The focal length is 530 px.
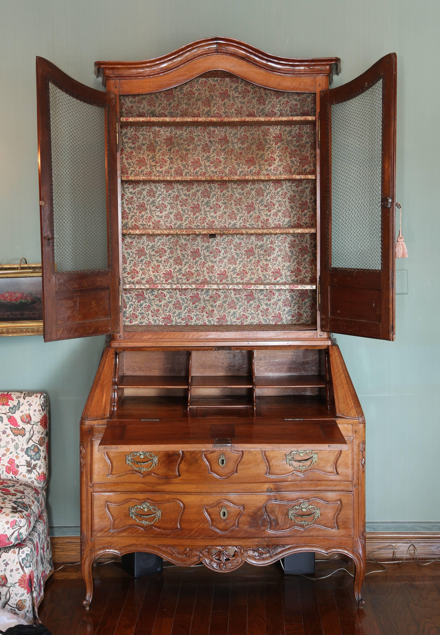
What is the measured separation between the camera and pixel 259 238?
115 inches

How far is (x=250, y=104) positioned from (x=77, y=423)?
6.46ft

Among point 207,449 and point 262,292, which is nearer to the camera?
point 207,449

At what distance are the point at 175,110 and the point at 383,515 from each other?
8.11ft

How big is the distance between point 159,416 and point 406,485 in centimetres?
148

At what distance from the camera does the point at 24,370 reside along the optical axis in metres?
2.97

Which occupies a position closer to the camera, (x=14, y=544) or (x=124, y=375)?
(x=14, y=544)

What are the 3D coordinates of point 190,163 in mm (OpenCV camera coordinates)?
(-159, -821, 2838)

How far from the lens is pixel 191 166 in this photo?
284 cm

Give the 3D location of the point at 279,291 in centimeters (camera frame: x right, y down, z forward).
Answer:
(33, -14, 294)

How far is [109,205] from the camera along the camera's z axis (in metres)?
2.58

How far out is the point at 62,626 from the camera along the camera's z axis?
2318 mm

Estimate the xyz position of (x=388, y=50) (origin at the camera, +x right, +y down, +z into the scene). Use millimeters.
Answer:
(893, -1410, 2816)

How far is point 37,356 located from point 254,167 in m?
1.58

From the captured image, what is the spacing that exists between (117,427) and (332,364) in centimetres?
107

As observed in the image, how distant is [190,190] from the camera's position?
287 cm

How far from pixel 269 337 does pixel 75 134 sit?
4.36 feet

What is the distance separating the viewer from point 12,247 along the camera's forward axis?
2904 millimetres

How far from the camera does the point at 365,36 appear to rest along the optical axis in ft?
9.25

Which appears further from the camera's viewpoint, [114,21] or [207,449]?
[114,21]

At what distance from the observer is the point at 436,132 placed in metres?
2.84
